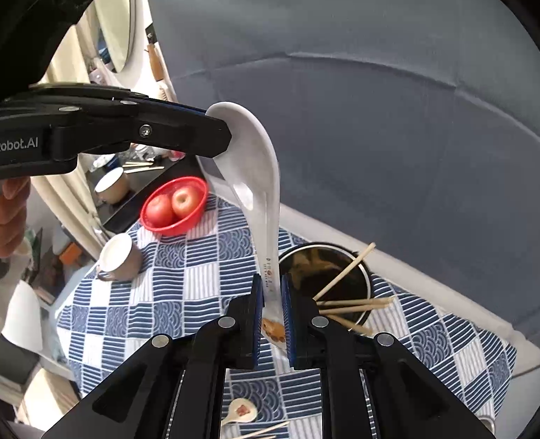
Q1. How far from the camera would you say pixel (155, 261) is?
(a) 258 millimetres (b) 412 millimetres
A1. b

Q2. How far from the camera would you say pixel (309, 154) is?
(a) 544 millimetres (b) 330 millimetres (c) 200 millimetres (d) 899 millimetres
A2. b

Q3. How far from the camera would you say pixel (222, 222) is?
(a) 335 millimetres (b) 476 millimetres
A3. b

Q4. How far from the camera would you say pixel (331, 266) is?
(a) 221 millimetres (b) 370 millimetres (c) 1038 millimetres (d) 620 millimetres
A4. a

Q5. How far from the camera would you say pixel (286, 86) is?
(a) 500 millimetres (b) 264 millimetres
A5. b

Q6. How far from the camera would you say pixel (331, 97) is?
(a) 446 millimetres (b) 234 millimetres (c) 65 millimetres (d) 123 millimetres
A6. b

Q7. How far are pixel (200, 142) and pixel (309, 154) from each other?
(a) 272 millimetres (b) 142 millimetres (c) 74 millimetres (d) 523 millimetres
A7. a

